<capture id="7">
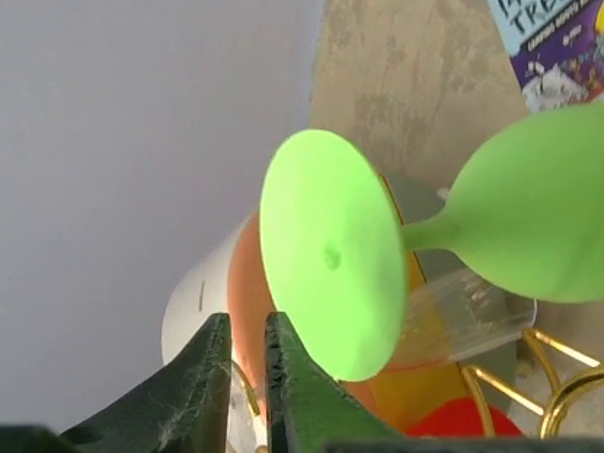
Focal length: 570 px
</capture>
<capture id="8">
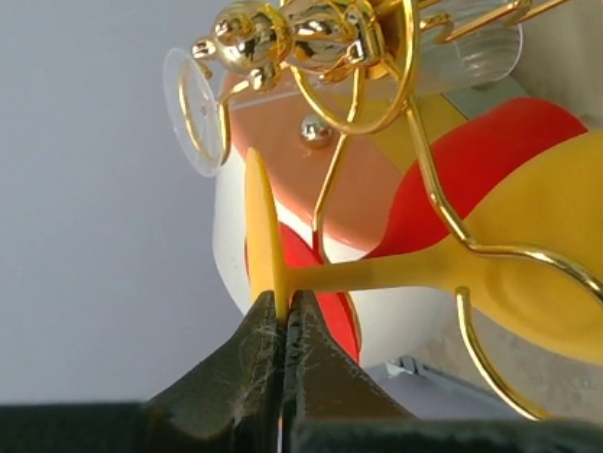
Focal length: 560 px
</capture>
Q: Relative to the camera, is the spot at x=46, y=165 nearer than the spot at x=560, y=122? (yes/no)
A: No
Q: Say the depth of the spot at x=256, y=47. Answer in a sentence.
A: Looking through the camera, the spot at x=256, y=47 is about 0.152 m away.
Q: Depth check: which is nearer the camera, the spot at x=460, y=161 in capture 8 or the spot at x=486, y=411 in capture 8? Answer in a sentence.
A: Looking at the spot at x=460, y=161 in capture 8 and the spot at x=486, y=411 in capture 8, what sits nearer the lens is the spot at x=460, y=161 in capture 8.
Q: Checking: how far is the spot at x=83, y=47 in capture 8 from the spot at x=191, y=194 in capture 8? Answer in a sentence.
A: Measured in 3D, the distance from the spot at x=83, y=47 in capture 8 to the spot at x=191, y=194 in capture 8 is 0.195 m.
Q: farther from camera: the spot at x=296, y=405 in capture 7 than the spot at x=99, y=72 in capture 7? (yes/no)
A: No
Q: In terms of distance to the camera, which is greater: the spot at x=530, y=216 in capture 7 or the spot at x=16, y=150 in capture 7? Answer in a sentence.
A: Comparing the spot at x=16, y=150 in capture 7 and the spot at x=530, y=216 in capture 7, the more distant object is the spot at x=16, y=150 in capture 7.
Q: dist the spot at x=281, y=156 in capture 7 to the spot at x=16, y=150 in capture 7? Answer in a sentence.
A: The spot at x=281, y=156 in capture 7 and the spot at x=16, y=150 in capture 7 sit about 0.432 m from each other.
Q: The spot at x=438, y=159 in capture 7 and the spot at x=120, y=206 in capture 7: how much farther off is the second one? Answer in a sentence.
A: Depth-wise, the spot at x=120, y=206 in capture 7 exceeds the spot at x=438, y=159 in capture 7 by 0.084 m.
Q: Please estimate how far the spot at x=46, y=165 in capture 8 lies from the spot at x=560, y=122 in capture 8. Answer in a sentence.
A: The distance of the spot at x=46, y=165 in capture 8 from the spot at x=560, y=122 in capture 8 is about 0.501 m.
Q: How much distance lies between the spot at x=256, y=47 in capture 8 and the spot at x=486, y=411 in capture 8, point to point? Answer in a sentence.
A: The distance separating the spot at x=256, y=47 in capture 8 and the spot at x=486, y=411 in capture 8 is roughly 0.616 m.
